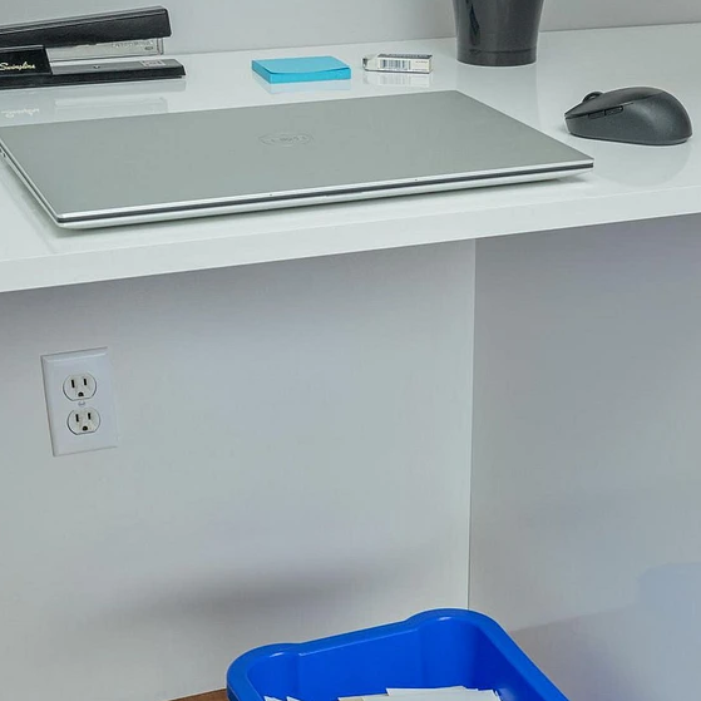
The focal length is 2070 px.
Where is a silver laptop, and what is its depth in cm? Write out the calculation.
Pixel: (272, 156)
Edge pixels: (16, 171), (578, 151)
Apparent size = sqrt((578 - 16)^2 + (171 - 151)^2) = 562 px
Real size ≈ 37.7 cm
Depth = focal length * real size / apparent size = 2070 * 37.7 / 562 = 138.9 cm
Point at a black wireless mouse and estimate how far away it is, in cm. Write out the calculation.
Pixel: (631, 118)
Edge pixels: (567, 115), (691, 121)
Apparent size = sqrt((691 - 567)^2 + (121 - 115)^2) = 124 px
Real size ≈ 8.6 cm
Depth = focal length * real size / apparent size = 2070 * 8.6 / 124 = 143.6 cm
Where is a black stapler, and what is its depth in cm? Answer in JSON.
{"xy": [77, 52], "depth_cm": 165.4}
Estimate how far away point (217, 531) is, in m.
1.978
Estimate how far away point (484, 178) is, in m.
1.350
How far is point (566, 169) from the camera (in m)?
1.364
